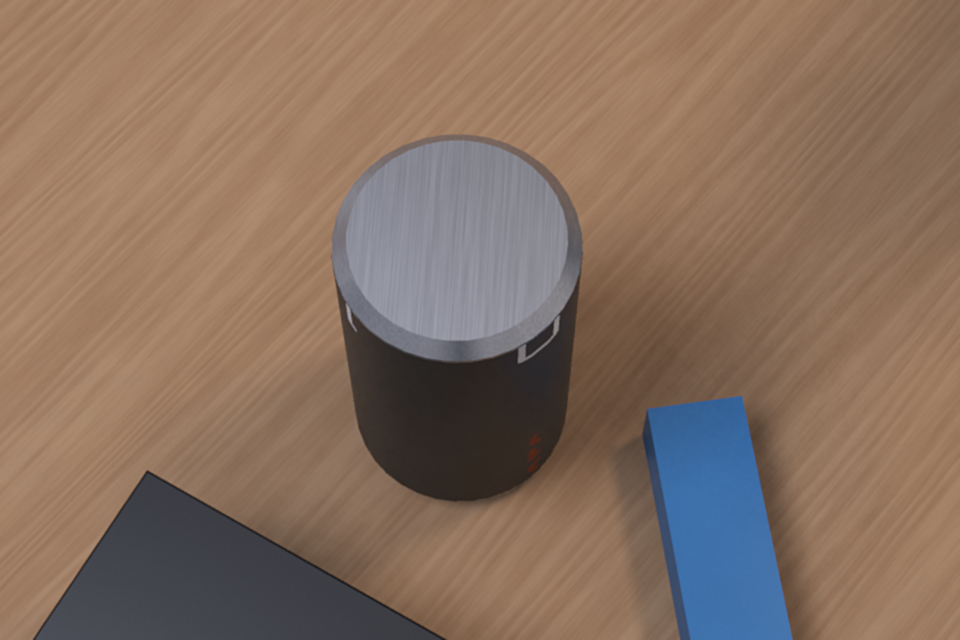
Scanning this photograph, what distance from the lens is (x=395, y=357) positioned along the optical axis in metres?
0.55

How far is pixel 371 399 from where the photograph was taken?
597 mm

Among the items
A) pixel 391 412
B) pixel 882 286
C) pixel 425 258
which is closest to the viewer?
pixel 425 258

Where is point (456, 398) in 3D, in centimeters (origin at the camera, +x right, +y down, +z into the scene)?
(-0.6, 2.1, 56.6)

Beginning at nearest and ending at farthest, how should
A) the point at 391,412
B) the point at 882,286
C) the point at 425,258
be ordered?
the point at 425,258 → the point at 391,412 → the point at 882,286

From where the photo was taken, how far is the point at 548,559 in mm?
643

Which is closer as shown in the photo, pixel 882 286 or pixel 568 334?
pixel 568 334

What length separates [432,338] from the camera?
540 millimetres

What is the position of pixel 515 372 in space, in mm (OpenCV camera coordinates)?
(9, 14, 559)

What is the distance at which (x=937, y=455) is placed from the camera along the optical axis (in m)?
0.66

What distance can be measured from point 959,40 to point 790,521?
183 mm

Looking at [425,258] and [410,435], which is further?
[410,435]

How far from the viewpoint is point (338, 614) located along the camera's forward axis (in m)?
0.56

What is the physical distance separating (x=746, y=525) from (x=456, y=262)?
0.449 feet

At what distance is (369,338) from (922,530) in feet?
0.65

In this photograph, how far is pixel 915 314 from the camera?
67.5 cm

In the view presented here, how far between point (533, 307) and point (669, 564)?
127 millimetres

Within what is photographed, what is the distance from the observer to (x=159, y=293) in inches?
26.71

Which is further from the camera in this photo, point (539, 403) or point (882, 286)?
point (882, 286)

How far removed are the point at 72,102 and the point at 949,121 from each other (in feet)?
0.96

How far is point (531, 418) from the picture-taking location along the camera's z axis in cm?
60.0

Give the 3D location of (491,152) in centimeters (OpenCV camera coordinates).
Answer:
(0.3, -4.5, 56.1)

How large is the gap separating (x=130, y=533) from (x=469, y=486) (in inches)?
4.40
